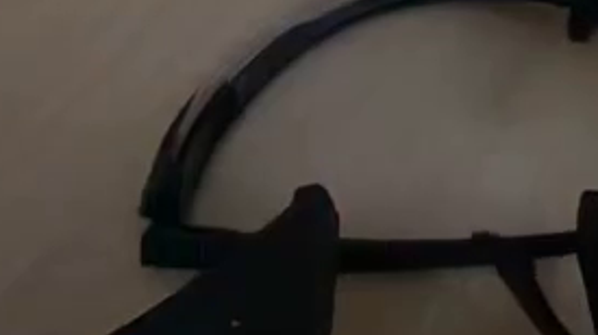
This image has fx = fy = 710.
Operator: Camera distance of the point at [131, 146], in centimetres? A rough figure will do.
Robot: Approximately 13 centimetres.
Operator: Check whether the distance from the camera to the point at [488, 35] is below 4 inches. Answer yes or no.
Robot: No
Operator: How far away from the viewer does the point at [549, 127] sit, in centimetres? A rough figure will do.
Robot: 13 centimetres from the camera.
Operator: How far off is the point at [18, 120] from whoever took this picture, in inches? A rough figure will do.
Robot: Looks like 5 inches.
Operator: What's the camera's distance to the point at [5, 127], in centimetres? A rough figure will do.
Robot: Approximately 13 centimetres.
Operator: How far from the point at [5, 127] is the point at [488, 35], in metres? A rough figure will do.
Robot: Around 0.09 metres.
